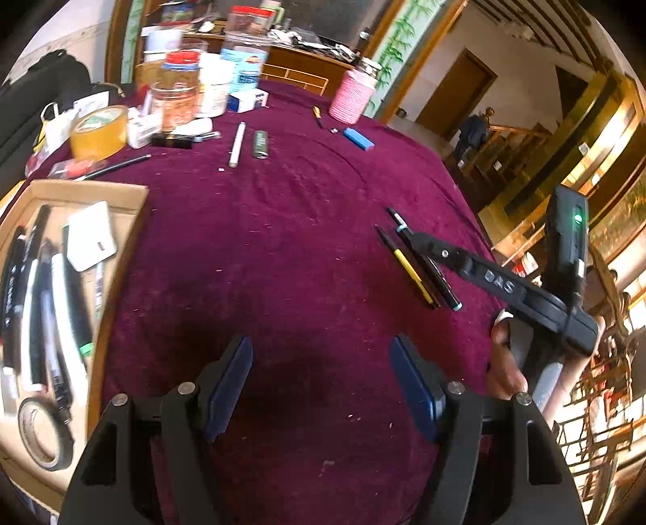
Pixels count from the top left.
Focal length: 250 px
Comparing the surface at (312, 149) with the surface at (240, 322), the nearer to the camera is the surface at (240, 322).
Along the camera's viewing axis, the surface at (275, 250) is 0.258 metres out.
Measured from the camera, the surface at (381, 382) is 0.218 metres away.
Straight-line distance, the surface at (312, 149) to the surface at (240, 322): 0.340 metres.
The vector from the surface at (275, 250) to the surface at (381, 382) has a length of 0.172 metres.
